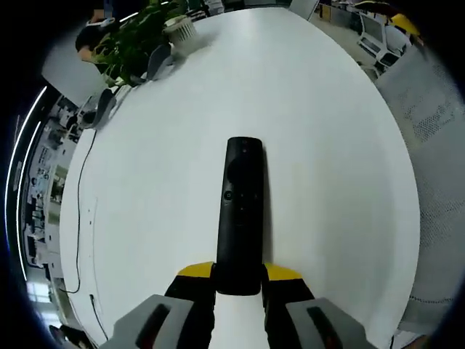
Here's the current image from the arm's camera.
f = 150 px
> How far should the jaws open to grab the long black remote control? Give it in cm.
3.4 centimetres
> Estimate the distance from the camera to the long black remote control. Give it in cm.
10.4 centimetres
